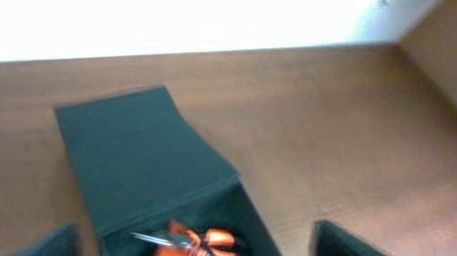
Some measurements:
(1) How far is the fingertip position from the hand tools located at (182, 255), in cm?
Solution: Approximately 32.0 centimeters
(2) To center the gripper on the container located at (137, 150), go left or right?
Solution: Left
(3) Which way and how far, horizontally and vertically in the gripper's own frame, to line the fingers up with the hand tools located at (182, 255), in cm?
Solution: 1.9 centimeters to the left and 24.3 centimeters down
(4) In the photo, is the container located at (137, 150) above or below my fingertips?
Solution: Above
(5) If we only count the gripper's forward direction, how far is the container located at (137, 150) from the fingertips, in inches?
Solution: Approximately 12.9 inches
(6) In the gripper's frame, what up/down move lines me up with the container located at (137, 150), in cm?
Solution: 15.4 centimeters down
